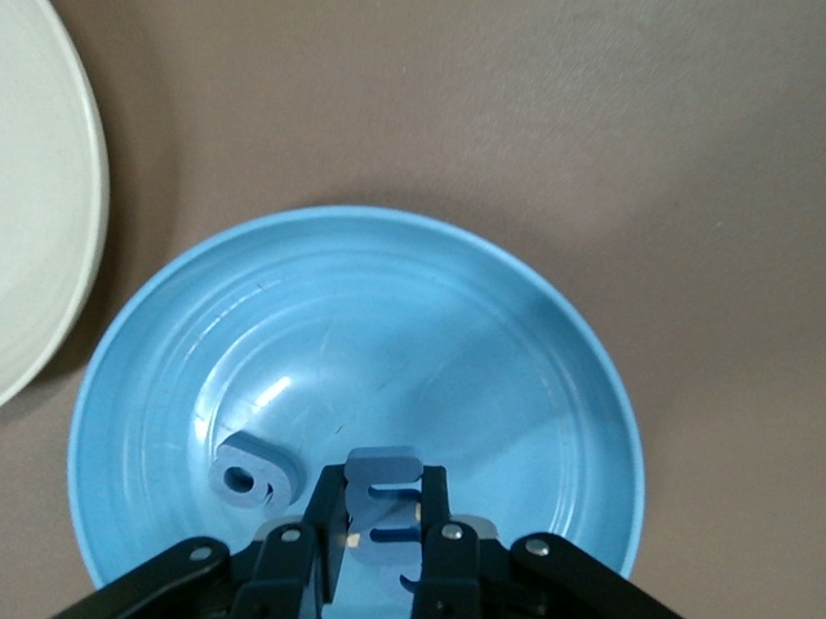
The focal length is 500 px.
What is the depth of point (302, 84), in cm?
17.7
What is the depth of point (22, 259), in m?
0.187
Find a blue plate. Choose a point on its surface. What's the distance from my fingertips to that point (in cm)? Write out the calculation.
Where the fingertips would meet: pixel (382, 493), depth ≈ 16.4 cm
Blue plate: pixel (325, 332), depth ≈ 18.5 cm
Forward = object depth - fingertip depth = 18.5 - 16.4 = 2.1 cm
Right of the fingertips ≈ -2.2 cm
Down from the fingertips ≈ -5.2 cm
Straight-line distance = √(forward² + right² + down²) = √(2.1² + (-2.2)² + (-5.2)²) = 6.0 cm
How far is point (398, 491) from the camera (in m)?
0.147
